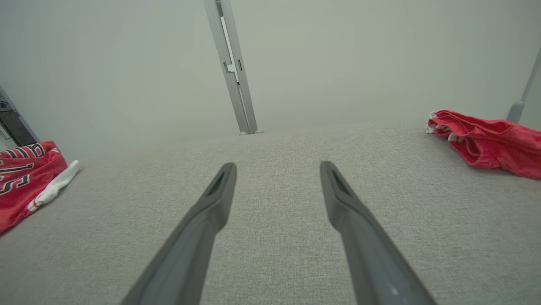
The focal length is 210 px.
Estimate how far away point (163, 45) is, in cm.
70.3
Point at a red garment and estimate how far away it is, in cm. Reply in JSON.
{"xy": [495, 143], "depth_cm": 24.3}
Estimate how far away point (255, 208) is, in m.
0.265
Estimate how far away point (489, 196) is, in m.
0.226
